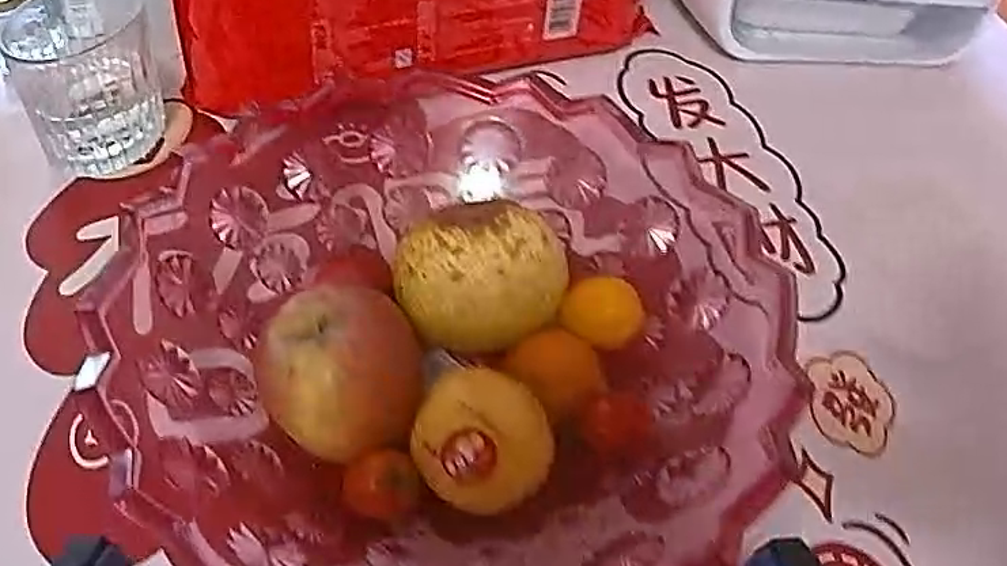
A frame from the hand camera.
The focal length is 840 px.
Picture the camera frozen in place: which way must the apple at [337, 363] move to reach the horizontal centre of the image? Right
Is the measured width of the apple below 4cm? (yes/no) No
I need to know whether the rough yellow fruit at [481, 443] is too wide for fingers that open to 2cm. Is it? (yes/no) Yes
